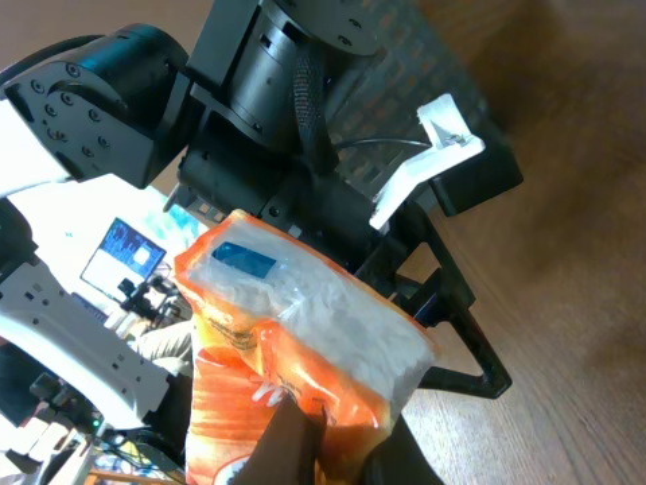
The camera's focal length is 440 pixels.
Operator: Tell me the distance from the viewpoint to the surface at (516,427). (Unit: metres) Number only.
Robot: 0.285
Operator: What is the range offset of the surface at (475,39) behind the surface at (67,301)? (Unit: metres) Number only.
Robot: 0.464
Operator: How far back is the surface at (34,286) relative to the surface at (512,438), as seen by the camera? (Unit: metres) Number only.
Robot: 0.113
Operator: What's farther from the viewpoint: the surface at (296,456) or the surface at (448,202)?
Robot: surface at (448,202)
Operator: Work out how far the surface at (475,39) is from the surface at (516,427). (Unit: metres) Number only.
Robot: 0.826
